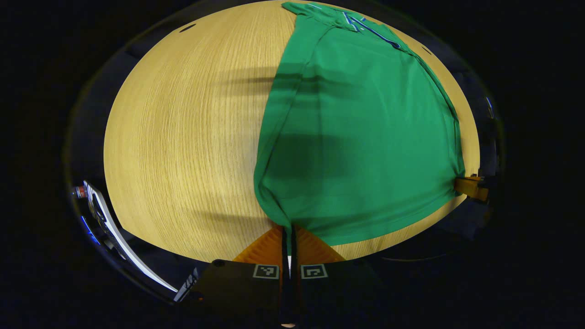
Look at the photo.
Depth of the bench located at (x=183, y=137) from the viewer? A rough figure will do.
16cm
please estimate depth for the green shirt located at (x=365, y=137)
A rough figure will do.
16cm
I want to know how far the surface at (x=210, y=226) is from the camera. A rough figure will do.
18cm
